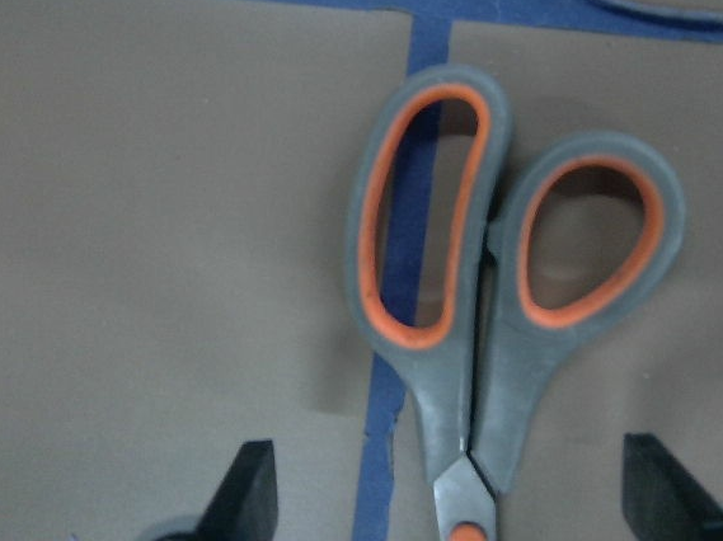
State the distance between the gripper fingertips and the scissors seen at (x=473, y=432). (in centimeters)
1.4 centimeters
